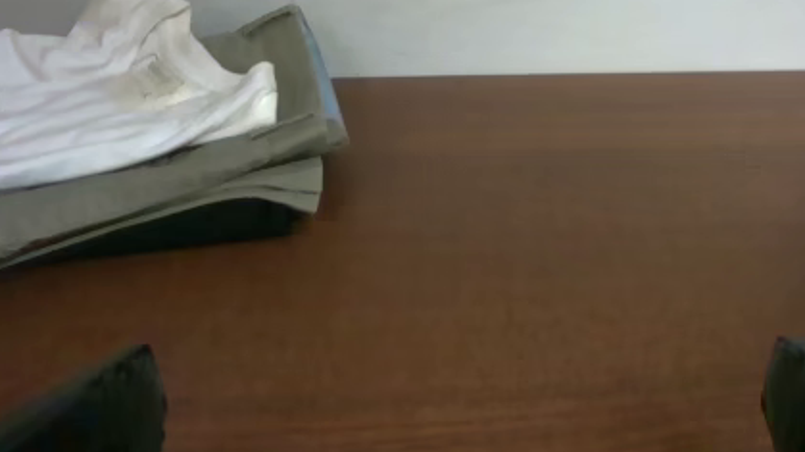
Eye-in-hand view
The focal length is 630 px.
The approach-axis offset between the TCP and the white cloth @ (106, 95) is 34.8cm.
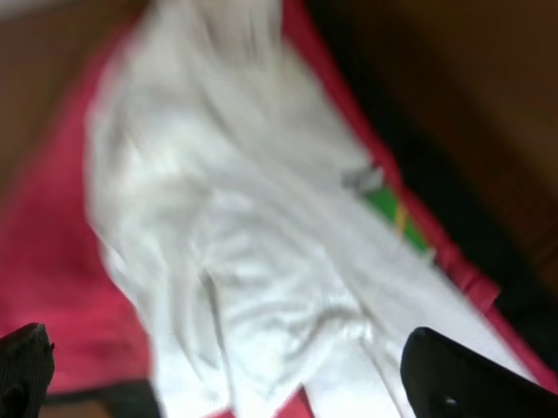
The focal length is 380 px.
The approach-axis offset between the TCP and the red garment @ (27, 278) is 12.2cm.
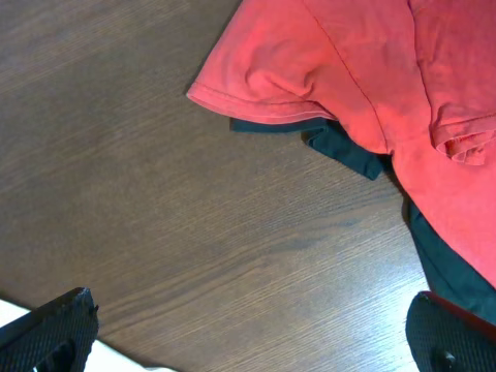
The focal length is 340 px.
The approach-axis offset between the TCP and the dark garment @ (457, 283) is 18.3cm.
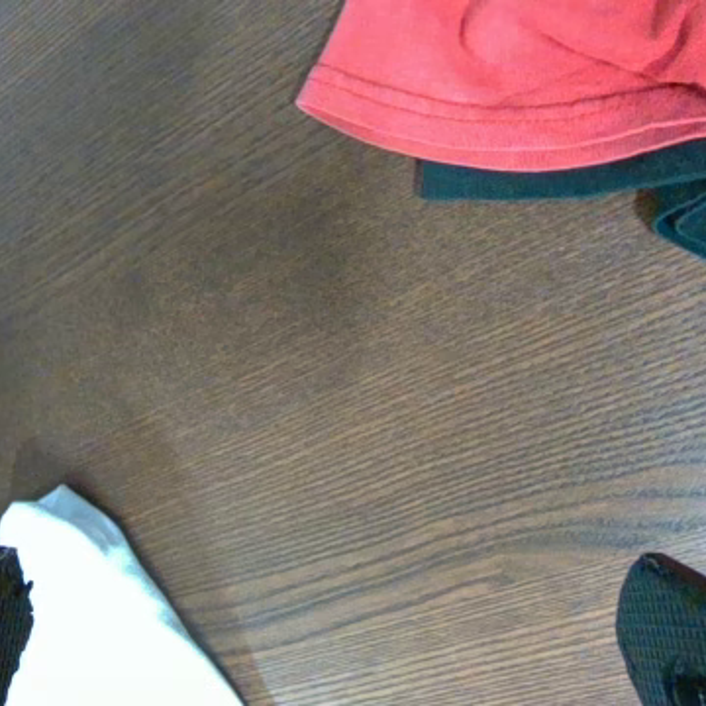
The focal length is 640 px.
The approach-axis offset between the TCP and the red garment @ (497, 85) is 15.4cm.
